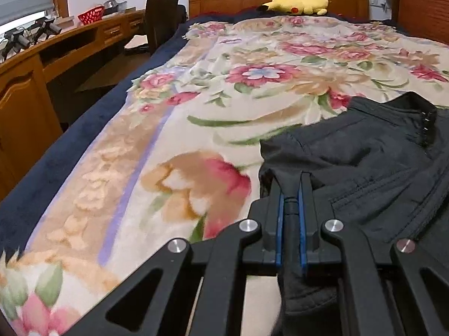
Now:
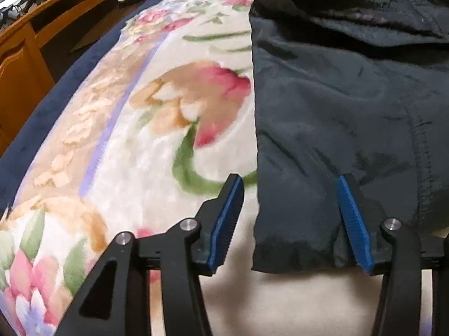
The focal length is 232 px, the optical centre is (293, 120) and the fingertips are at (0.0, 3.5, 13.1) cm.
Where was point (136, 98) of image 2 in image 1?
[146, 180]
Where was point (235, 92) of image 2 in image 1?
[237, 191]
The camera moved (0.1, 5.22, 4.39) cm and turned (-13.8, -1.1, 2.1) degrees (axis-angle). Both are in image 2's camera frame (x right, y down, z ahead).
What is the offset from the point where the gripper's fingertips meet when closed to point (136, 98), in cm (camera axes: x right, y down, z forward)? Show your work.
In image 1: (146, 180)
Lens distortion: too large to triangulate
Estimated depth ≈ 24.7 cm
Right of the camera ≈ -20.1 cm
Down from the camera ≈ -2.8 cm
From the fingertips = (right, down, depth) − fingertips = (-20.1, -2.8, 24.7) − (0.0, 3.5, 13.1) = (-20.1, -6.3, 11.6) cm
Would the fingertips close on that exact spot? no
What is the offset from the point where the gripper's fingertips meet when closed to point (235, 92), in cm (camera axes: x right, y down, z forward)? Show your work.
In image 1: (237, 191)
Lens distortion: too large to triangulate
Estimated depth ≈ 24.4 cm
Right of the camera ≈ -6.2 cm
Down from the camera ≈ -3.1 cm
From the fingertips = (right, down, depth) − fingertips = (-6.2, -3.1, 24.4) − (0.0, 3.5, 13.1) = (-6.2, -6.6, 11.3) cm
Would the fingertips close on that exact spot? no
